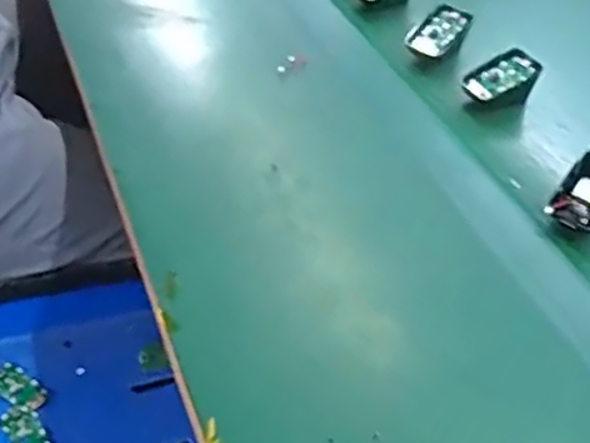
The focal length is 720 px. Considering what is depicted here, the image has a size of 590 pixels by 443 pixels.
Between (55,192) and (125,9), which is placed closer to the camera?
(55,192)

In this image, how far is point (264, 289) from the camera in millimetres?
517

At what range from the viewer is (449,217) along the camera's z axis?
59.1 centimetres

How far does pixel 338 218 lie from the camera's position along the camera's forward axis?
0.58 meters

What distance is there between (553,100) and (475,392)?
627 mm

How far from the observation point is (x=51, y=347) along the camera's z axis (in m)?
0.74

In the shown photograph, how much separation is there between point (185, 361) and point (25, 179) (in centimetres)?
31.9

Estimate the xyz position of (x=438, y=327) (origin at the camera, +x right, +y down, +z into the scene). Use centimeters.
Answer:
(10.0, 7.4, 50.8)

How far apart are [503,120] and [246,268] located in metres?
0.31

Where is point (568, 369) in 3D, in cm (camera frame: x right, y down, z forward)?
(18.0, 9.8, 47.9)

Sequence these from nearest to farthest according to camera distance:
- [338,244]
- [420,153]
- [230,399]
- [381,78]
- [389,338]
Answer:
1. [230,399]
2. [389,338]
3. [338,244]
4. [420,153]
5. [381,78]

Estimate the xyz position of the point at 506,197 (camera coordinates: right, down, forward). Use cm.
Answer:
(17.7, -2.0, 60.8)

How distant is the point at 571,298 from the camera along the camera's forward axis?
52.5 cm

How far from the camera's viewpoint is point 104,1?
0.79 m

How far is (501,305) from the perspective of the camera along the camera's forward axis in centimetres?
52.3

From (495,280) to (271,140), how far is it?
0.751ft

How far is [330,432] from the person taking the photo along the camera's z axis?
0.44 meters

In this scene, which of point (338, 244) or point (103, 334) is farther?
point (103, 334)

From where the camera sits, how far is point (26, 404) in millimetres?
698

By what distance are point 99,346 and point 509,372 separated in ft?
1.41

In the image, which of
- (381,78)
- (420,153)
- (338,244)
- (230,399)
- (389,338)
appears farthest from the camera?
(381,78)

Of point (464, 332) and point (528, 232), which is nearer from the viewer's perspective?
point (464, 332)

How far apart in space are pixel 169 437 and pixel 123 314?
138 millimetres
